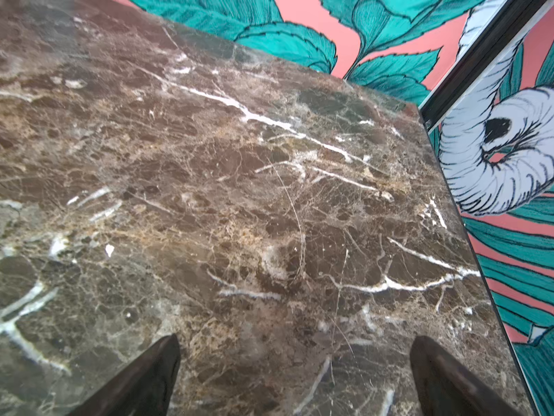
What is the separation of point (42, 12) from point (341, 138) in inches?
14.34

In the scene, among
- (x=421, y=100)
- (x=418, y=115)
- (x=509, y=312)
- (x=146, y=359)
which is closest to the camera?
(x=146, y=359)

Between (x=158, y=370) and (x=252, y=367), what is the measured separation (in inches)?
3.47

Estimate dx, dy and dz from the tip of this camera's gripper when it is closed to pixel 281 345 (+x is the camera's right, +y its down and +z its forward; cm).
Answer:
(-0.2, 3.9, 7.1)

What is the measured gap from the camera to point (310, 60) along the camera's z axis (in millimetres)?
389

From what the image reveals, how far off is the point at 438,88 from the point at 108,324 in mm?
538

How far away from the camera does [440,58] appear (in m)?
0.37

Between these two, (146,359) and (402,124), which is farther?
(402,124)

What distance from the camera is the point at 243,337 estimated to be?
0.16m

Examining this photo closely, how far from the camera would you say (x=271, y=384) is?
0.497ft

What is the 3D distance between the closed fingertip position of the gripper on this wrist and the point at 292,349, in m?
0.08

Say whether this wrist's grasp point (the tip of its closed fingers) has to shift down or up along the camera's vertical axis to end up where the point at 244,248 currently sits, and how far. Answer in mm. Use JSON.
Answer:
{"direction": "up", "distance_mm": 21}

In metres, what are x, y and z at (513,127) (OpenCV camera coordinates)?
(0.328, -0.105, 0.301)

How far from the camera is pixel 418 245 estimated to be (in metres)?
0.24

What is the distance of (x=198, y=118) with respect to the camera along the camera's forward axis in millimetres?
257

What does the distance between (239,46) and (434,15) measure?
291mm

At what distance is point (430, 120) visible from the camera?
1.388 ft

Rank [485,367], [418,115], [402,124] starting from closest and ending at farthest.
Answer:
1. [485,367]
2. [402,124]
3. [418,115]

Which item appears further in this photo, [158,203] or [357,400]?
[158,203]

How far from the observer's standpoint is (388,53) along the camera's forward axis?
0.37m

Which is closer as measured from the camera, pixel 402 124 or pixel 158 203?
pixel 158 203

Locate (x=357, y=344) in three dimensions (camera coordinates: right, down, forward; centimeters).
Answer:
(6.3, 9.9, 17.5)

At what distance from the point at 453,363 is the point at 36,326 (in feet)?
0.69

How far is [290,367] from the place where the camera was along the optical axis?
158 millimetres

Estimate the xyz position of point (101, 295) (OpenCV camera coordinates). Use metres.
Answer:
(-0.113, 0.053, 0.159)

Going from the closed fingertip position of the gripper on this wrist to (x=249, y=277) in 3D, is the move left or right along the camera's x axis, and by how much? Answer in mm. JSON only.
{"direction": "left", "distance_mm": 26}

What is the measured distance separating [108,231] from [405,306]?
0.811ft
